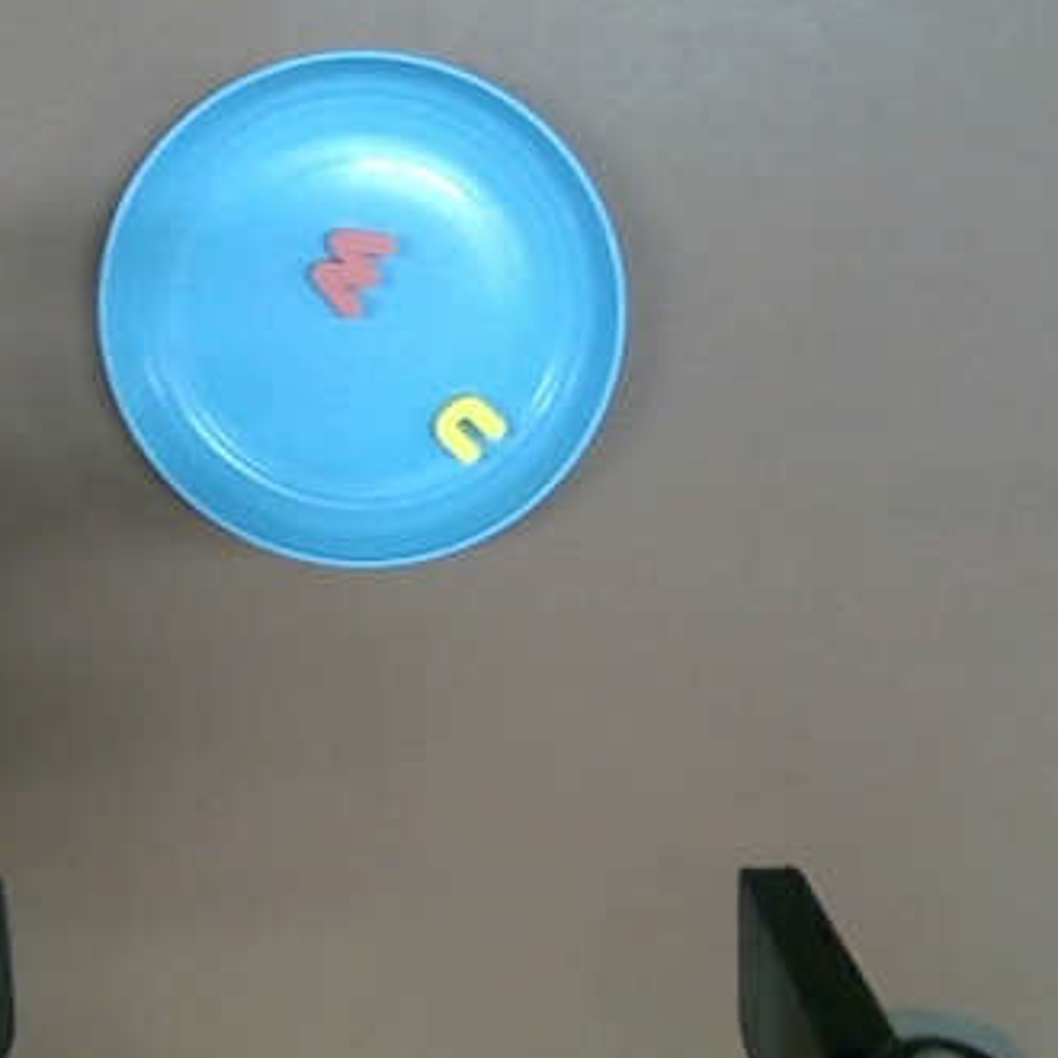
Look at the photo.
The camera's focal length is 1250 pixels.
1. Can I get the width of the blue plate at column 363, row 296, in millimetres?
Somewhere near 198 millimetres.
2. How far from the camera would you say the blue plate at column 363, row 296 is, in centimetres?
Its depth is about 48.4 centimetres.
